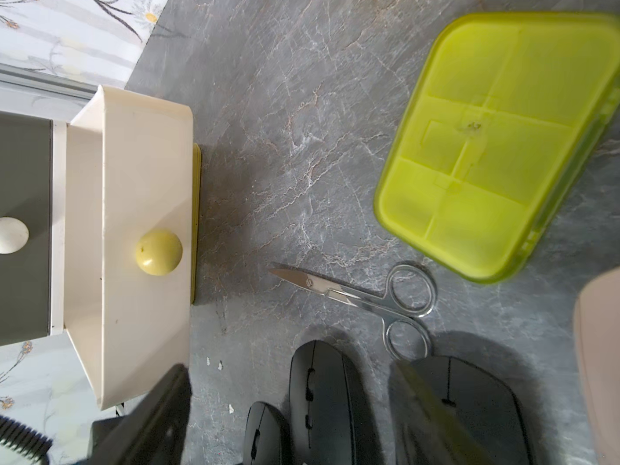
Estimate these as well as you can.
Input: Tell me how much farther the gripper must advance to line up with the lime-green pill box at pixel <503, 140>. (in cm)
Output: 5.2 cm.
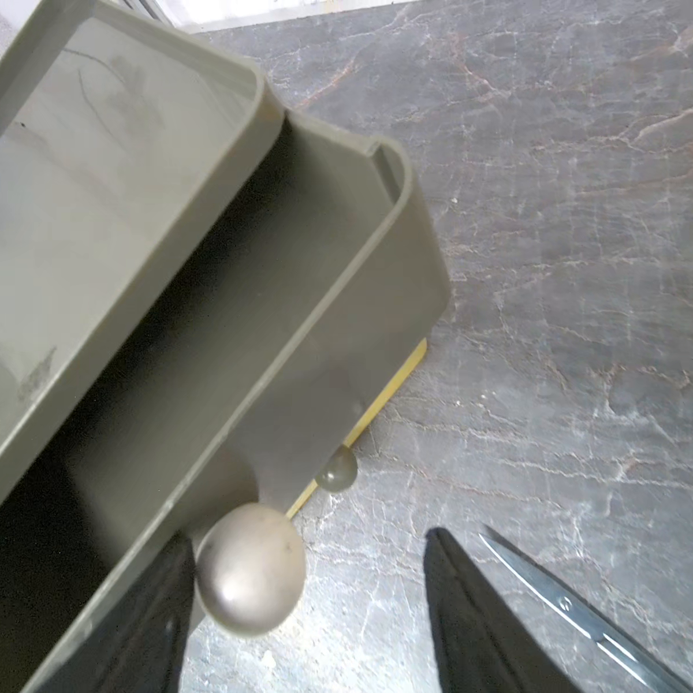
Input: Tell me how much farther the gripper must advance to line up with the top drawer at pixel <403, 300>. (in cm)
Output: 3.1 cm.
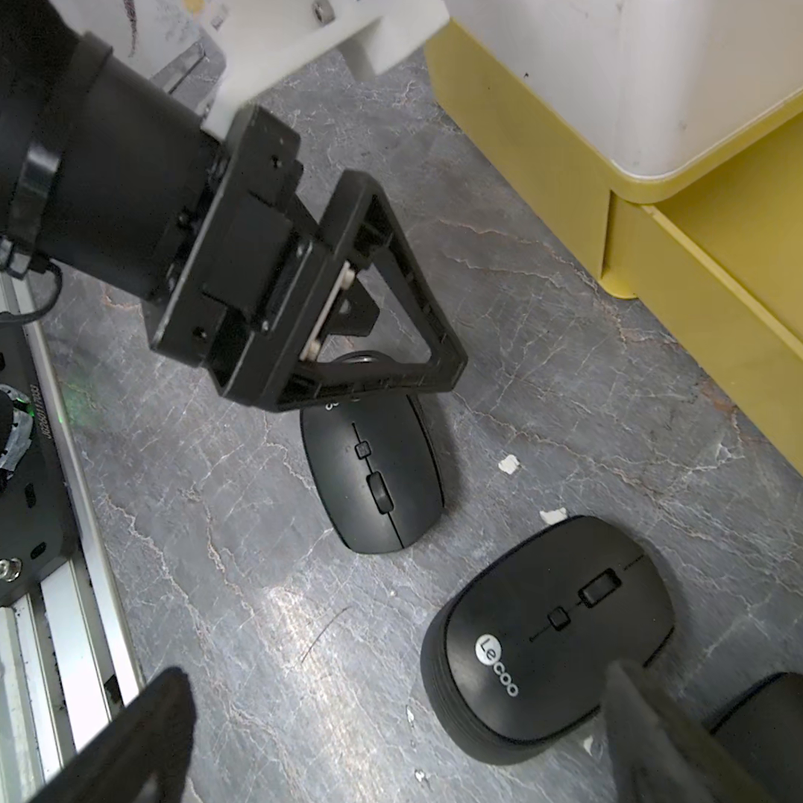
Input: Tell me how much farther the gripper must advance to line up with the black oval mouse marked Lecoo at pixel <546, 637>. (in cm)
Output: 6.3 cm.
